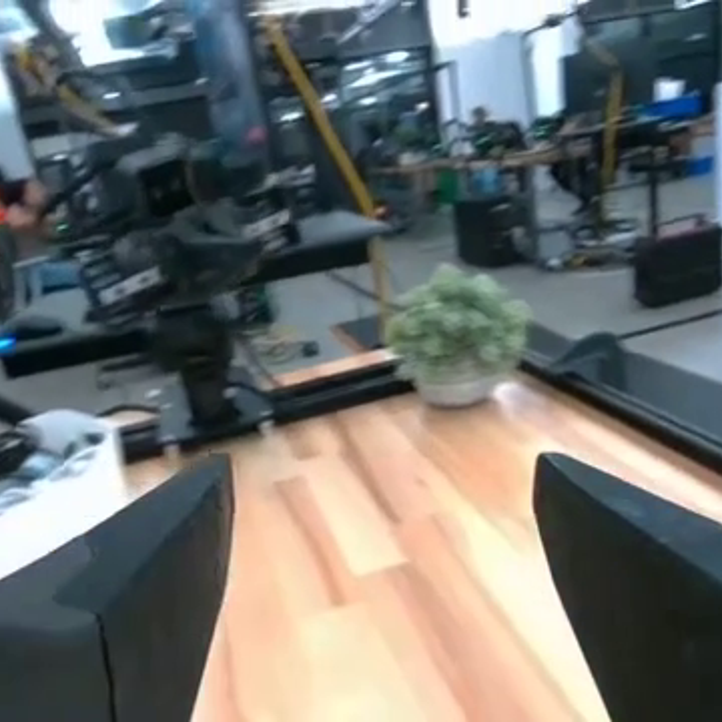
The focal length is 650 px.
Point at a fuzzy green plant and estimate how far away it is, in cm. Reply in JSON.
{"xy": [460, 321], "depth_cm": 63.3}
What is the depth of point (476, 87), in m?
4.944
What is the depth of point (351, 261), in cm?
119.7
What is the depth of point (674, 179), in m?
4.881
